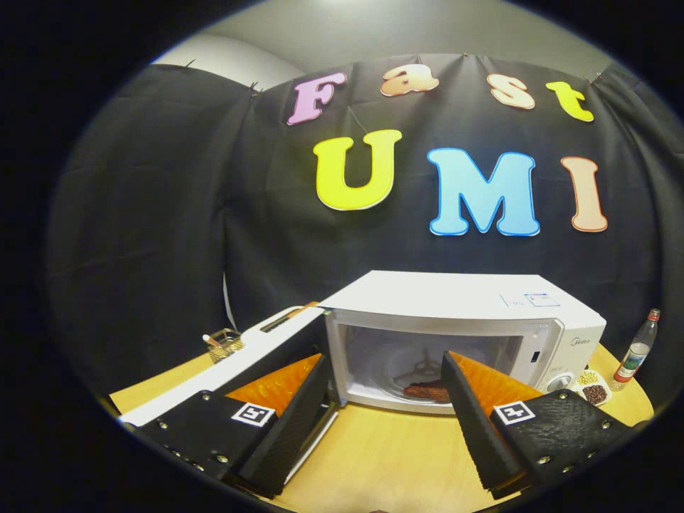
- Compare the depth of pixel (539, 164) and pixel (263, 110). Which is farther? Format: JSON
- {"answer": "pixel (263, 110)"}
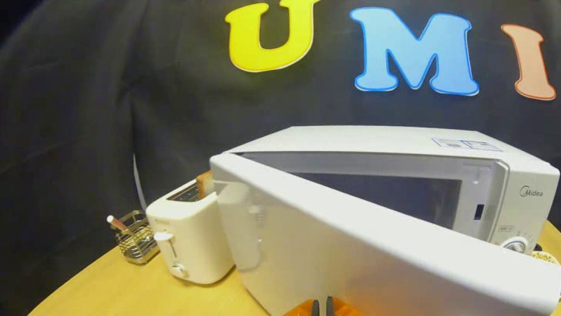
- Compare the depth of pixel (223, 140) and pixel (445, 305). Which is farther? Format: JSON
- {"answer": "pixel (223, 140)"}
